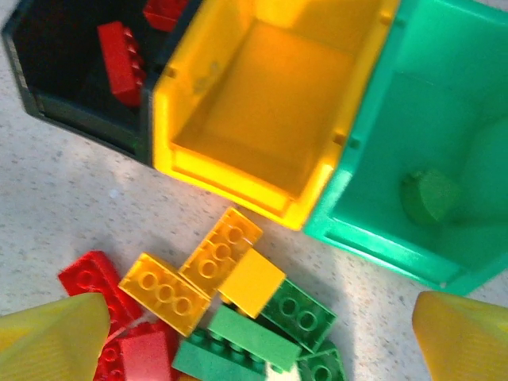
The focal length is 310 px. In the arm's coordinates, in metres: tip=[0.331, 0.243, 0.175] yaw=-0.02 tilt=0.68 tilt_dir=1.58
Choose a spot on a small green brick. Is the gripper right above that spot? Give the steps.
Small green brick: pixel (291, 309)
Where the gripper would land: (263, 282)
Offset right in the image ≈ 0.020 m
Offset up in the image ≈ -0.021 m
Image right, in the arm's axes = (cos(yaw), sin(yaw)) = (cos(-0.02), sin(-0.02)) = (1.000, -0.020)
Image up, in the arm's axes = (-sin(yaw), cos(yaw)) = (0.020, 1.000)
Move = offset right × image right + offset up × image up = 0.020 × (1.000, -0.020) + (-0.021) × (0.020, 1.000) = (0.020, -0.021) m
Goal = tip + move = (0.331, 0.243) + (0.020, -0.021) = (0.351, 0.222) m
Length of the move = √(0.020² + (-0.021)²) = 0.029 m
Lined up (within 0.02 m)? 0.029 ≥ 0.02, so no
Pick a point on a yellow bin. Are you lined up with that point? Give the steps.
Yellow bin: pixel (259, 87)
Where the gripper would land: (263, 282)
Offset right in the image ≈ -0.001 m
Offset up in the image ≈ 0.166 m
Image right, in the arm's axes = (cos(yaw), sin(yaw)) = (cos(-0.02), sin(-0.02)) = (1.000, -0.020)
Image up, in the arm's axes = (-sin(yaw), cos(yaw)) = (0.020, 1.000)
Move = offset right × image right + offset up × image up = -0.001 × (1.000, -0.020) + 0.166 × (0.020, 1.000) = (0.002, 0.166) m
Goal = tip + move = (0.331, 0.243) + (0.002, 0.166) = (0.333, 0.409) m
Length of the move = √(0.002² + 0.166²) = 0.166 m
Lined up (within 0.02 m)? 0.166 ≥ 0.02, so no
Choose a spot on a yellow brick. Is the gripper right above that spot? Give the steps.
Yellow brick: pixel (152, 282)
Where the gripper would land: (263, 282)
Offset right in the image ≈ -0.084 m
Offset up in the image ≈ 0.000 m
Image right, in the arm's axes = (cos(yaw), sin(yaw)) = (cos(-0.02), sin(-0.02)) = (1.000, -0.020)
Image up, in the arm's axes = (-sin(yaw), cos(yaw)) = (0.020, 1.000)
Move = offset right × image right + offset up × image up = -0.084 × (1.000, -0.020) + 0.000 × (0.020, 1.000) = (-0.084, 0.002) m
Goal = tip + move = (0.331, 0.243) + (-0.084, 0.002) = (0.247, 0.245) m
Length of the move = √((-0.084)² + 0.002²) = 0.084 m
Lined up (within 0.02 m)? 0.084 ≥ 0.02, so no
